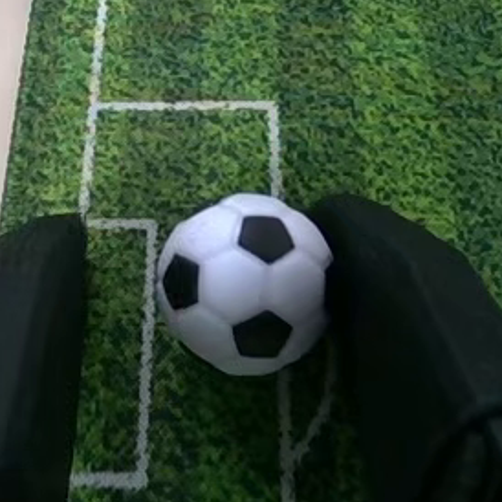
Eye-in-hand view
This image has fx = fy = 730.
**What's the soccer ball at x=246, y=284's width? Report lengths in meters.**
0.020 m, roughly.

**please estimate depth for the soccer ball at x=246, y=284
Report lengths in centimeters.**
Around 8.2 cm.

